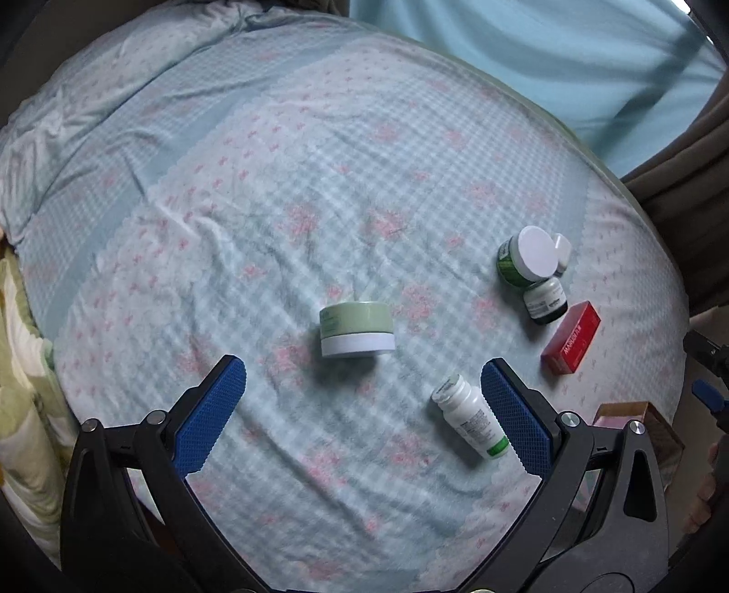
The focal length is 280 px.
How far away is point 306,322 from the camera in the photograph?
0.287 meters

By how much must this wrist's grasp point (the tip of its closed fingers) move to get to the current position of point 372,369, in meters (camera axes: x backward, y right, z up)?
(-0.151, 0.008, -0.057)

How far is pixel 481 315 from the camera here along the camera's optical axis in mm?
318

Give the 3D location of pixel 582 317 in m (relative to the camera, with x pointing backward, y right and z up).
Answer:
(-0.297, 0.296, -0.051)

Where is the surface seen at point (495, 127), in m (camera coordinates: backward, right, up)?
(-0.431, 0.246, 0.288)

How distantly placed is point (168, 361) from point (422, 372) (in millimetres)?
286

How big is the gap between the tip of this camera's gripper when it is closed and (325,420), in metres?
0.170

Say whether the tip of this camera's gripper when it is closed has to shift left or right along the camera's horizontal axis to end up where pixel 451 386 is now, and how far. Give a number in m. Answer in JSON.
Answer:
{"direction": "right", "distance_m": 0.088}

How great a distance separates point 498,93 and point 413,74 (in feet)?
0.627

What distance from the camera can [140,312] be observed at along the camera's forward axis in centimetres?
25.9

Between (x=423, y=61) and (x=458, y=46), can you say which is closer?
(x=423, y=61)

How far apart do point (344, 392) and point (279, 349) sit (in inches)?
3.13

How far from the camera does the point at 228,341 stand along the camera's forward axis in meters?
0.268

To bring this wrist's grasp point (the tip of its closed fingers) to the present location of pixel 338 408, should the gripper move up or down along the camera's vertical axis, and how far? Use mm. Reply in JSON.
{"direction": "down", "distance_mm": 94}

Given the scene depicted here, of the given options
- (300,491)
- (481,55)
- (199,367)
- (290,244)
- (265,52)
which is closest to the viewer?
(300,491)

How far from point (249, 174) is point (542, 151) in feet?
1.738

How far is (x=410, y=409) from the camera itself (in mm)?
272

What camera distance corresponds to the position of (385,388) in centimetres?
27.7

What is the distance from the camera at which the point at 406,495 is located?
238 mm

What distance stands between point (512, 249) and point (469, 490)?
299 millimetres

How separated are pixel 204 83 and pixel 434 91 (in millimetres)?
460

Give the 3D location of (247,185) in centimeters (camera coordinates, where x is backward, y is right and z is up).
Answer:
(-32.7, -15.3, 12.2)

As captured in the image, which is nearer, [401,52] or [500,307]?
[500,307]

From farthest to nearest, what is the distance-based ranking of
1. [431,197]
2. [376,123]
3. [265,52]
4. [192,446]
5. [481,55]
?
[481,55], [265,52], [376,123], [431,197], [192,446]

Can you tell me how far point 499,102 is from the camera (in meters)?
0.460

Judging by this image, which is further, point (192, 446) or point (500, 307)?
point (500, 307)

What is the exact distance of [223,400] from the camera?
0.290 feet
